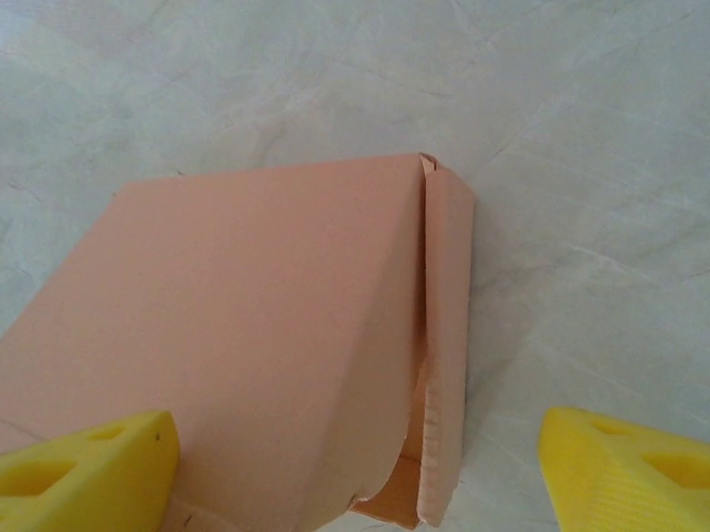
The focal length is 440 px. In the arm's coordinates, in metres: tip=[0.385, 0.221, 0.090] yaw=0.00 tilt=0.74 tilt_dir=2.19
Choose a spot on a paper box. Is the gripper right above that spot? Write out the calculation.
Paper box: at (274, 305)
Spot straight below the gripper: (360, 430)
Error right in the picture ≈ -0.028 m
Error up in the picture ≈ 0.028 m
Picture right, in the arm's axes = (cos(yaw), sin(yaw)) = (cos(0.00), sin(0.00)) = (1.000, 0.000)
Picture up, in the arm's axes = (-sin(yaw), cos(yaw)) = (0.000, 1.000)
Move = error right × picture right + error up × picture up = -0.028 × (1.000, 0.000) + 0.028 × (0.000, 1.000) = (-0.028, 0.028) m
New position = tip + move = (0.385, 0.221) + (-0.028, 0.028) = (0.357, 0.249) m
Length of the move = √((-0.028)² + 0.028²) = 0.040 m
Lined up (within 0.02 m)? 0.040 ≥ 0.02, so no
